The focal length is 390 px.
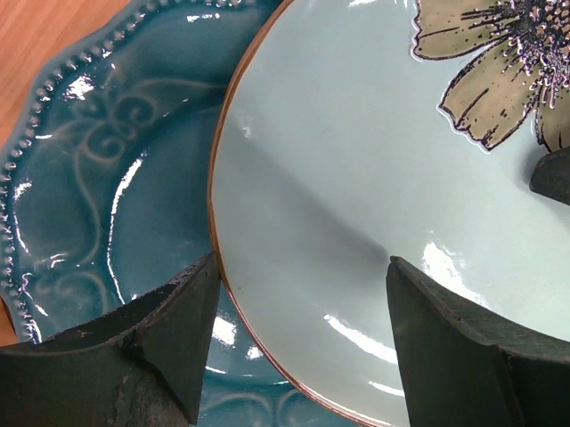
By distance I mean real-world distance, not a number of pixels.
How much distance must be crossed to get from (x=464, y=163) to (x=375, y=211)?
36 mm

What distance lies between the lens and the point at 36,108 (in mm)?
129

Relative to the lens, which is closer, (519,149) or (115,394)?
(115,394)

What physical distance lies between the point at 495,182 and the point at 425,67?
5.0 centimetres

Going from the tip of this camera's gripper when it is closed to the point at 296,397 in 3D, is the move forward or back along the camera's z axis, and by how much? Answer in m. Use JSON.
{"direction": "forward", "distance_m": 0.033}

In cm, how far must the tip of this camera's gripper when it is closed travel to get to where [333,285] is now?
1.4

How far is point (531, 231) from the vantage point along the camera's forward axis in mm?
140

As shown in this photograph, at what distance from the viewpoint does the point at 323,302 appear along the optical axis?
152mm

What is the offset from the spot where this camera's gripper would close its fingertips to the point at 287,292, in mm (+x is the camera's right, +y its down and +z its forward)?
(-7, 12, 2)

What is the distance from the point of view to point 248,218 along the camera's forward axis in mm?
143

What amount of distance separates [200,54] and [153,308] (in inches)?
3.34

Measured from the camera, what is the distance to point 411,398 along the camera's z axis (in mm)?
109

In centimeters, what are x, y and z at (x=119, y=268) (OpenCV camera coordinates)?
(-6.7, 2.2, 16.0)

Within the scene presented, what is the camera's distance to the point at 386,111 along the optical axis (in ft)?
0.433

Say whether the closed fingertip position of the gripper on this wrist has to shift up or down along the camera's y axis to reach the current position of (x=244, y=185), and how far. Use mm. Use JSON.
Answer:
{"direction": "up", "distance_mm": 29}

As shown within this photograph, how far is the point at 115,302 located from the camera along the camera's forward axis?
162 millimetres

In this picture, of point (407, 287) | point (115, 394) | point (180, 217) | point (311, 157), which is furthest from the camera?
point (180, 217)

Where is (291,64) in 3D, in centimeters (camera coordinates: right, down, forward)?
(0.2, -4.9, 12.7)

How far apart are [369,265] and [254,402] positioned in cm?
8.8

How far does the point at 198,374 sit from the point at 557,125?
14.5 cm

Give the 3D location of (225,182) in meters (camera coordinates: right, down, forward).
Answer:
(-0.021, -0.011, 0.139)

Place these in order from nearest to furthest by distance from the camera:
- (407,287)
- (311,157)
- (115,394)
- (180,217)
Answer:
(115,394) → (407,287) → (311,157) → (180,217)

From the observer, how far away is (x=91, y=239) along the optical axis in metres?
0.153

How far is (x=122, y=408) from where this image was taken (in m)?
0.067

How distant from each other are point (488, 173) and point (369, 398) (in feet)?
0.338

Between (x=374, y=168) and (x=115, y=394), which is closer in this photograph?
(x=115, y=394)
